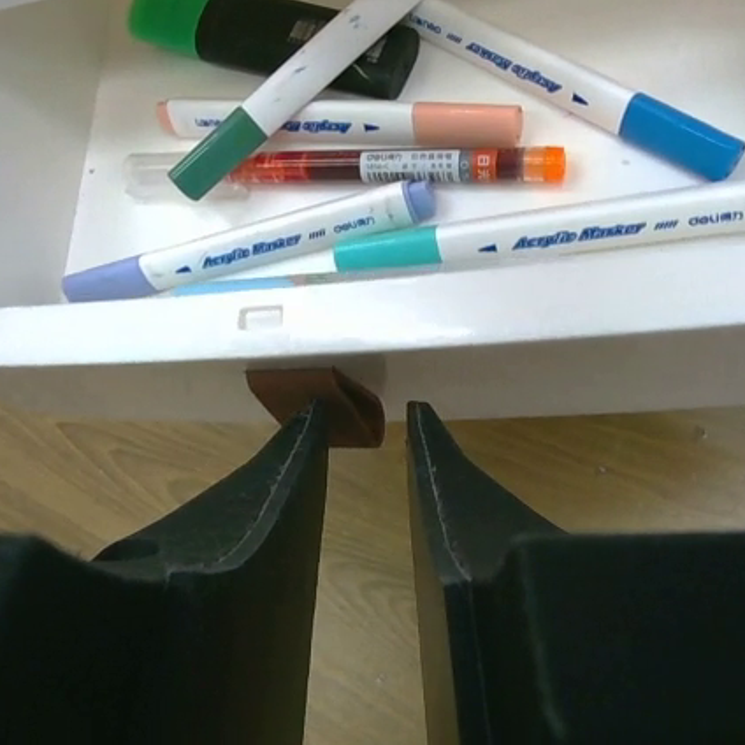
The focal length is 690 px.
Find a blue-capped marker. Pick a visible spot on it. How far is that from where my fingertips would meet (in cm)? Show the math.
Where the fingertips would meet: pixel (364, 418), depth ≈ 14.9 cm
Blue-capped marker: pixel (628, 113), depth ≈ 18.3 cm
Forward = object depth − fingertip depth = 18.3 − 14.9 = 3.4 cm
Right of the fingertips ≈ 6.9 cm
Down from the fingertips ≈ -7.7 cm
Distance = √(forward² + right² + down²) = √(3.4² + 6.9² + (-7.7)²) = 10.9 cm
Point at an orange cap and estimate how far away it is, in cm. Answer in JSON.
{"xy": [542, 164], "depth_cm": 18.6}
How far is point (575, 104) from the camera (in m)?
0.193
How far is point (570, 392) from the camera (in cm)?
15.6
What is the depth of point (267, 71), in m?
0.222
